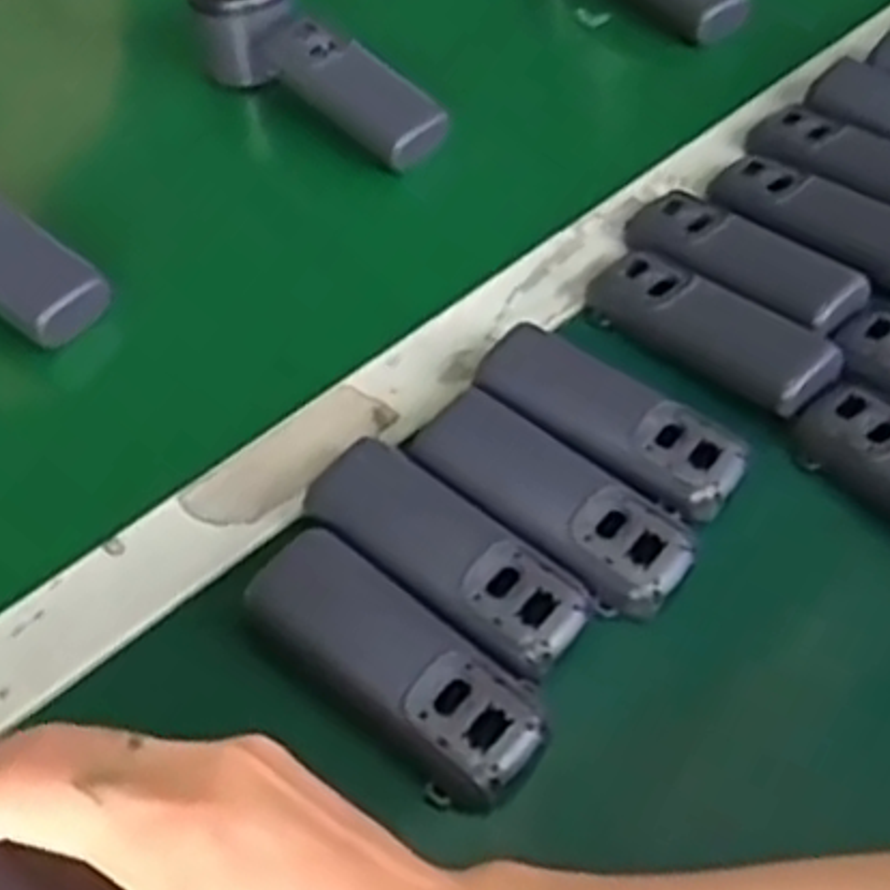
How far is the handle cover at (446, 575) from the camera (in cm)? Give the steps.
Opposite edges: (330, 464), (570, 646)
Physical size ≈ 10.7 cm
Size in the image = sqrt((570 - 330)^2 + (646 - 464)^2) = 301 px
Focal length ≈ 1280 px
Distance = focal length * physical size / size in the image = 1280 * 10.7 / 301 = 45.5 cm
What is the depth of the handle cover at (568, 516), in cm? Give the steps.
Opposite edges: (444, 410), (674, 590)
Physical size ≈ 10.7 cm
Size in the image = sqrt((674 - 444)^2 + (590 - 410)^2) = 292 px
Distance = focal length * physical size / size in the image = 1280 * 10.7 / 292 = 46.9 cm
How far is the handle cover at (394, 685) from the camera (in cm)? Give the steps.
Opposite edges: (275, 555), (523, 775)
Physical size ≈ 11.0 cm
Size in the image = sqrt((523 - 275)^2 + (775 - 555)^2) = 332 px
Distance = focal length * physical size / size in the image = 1280 * 11.0 / 332 = 42.4 cm
